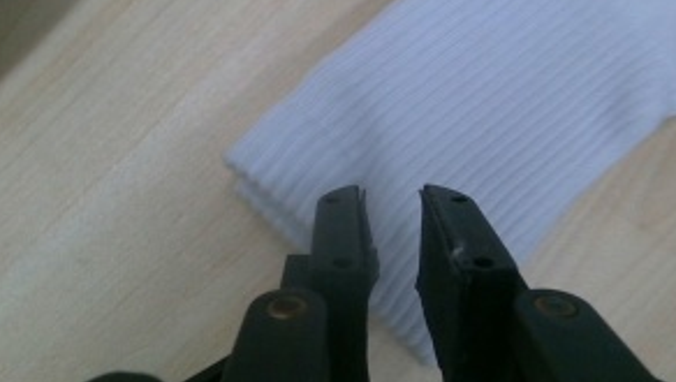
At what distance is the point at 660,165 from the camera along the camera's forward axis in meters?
0.15

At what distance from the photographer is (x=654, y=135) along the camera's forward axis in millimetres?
154

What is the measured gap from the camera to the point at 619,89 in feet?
0.49

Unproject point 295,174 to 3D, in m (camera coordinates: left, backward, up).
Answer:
(0.011, -0.133, 0.004)

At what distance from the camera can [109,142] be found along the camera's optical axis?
124 millimetres

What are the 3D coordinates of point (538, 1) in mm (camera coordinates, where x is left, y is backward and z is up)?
(-58, -146, 55)

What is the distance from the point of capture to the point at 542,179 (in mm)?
145

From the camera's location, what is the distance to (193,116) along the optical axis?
128 millimetres

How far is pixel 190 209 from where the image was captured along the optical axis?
128 mm

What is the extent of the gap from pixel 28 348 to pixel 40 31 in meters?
0.08

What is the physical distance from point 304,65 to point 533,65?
66mm

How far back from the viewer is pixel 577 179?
14.8 cm

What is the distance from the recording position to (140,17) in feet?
0.41

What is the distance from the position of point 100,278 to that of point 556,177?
127 mm

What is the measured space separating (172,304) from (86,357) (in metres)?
0.02

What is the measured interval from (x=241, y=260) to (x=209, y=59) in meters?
0.05

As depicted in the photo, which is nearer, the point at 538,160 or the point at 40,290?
the point at 40,290

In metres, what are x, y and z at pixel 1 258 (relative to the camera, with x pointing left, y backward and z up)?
(0.080, -0.119, -0.016)

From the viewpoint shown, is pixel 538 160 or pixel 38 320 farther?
pixel 538 160

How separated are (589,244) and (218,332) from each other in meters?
0.11

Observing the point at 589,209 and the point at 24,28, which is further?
the point at 589,209
